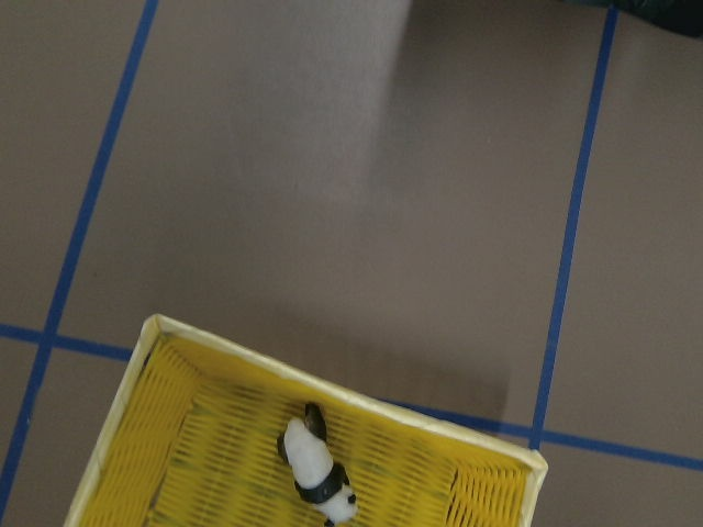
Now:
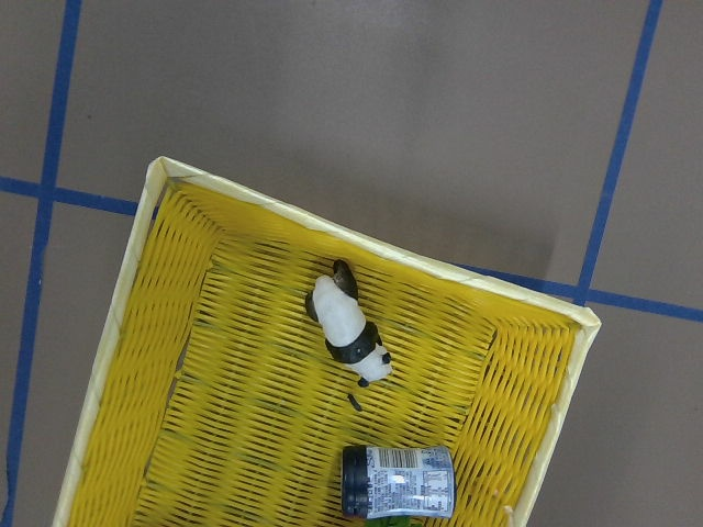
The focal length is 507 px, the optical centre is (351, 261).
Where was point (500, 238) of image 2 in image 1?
[458, 382]
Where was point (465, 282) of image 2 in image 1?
[423, 427]
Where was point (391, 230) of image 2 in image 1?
[359, 374]
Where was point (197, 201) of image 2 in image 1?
[183, 351]
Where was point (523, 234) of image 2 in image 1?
[478, 378]
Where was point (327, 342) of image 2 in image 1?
[296, 483]
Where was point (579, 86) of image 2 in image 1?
[518, 250]
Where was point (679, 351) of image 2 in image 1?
[633, 491]
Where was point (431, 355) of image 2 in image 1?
[396, 494]
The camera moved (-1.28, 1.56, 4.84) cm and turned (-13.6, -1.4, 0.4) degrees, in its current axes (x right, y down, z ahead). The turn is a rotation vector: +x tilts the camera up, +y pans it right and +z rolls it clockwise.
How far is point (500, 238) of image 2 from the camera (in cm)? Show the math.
In image 1: (458, 382)
Lens distortion: small
With the camera's turn undone = (458, 382) rotated by (13.6, 1.4, -0.4) degrees = (468, 259)
Disparity in x = 468 - 500 = -32 px
Pixels from centre = 468 - 351 = 117 px
Depth = (focal length × move right - pixels from centre × move ahead) / disparity = (507 × (-1.28) - 117 × 4.84) / (-32) = (-648.96 - 566.28) / (-32) = -1215.24 / (-32) = 38.0 cm
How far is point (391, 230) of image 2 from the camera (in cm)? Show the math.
In image 1: (359, 374)
Lens distortion: small
With the camera's turn undone = (359, 374) rotated by (13.6, 1.4, -0.4) degrees = (371, 252)
Disparity in y = 252 - 230 = 22 px
Pixels from centre = 252 - 261 = -9 px
Depth = (focal length × move down - pixels from centre × move ahead) / disparity = (507 × 1.56 - (-9) × 4.84) / 22 = (790.92 - (-43.56)) / 22 = 834.48 / 22 = 37.9 cm
